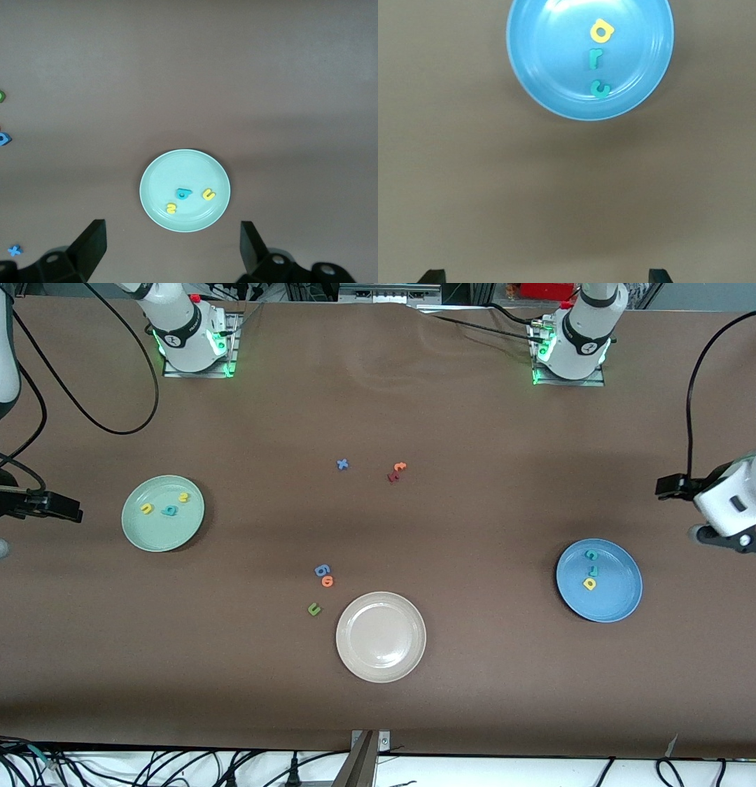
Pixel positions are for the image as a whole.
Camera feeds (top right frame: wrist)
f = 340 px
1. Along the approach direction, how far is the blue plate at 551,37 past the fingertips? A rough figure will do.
28 centimeters
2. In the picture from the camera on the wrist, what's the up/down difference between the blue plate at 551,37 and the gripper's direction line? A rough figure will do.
Up: 17 centimeters
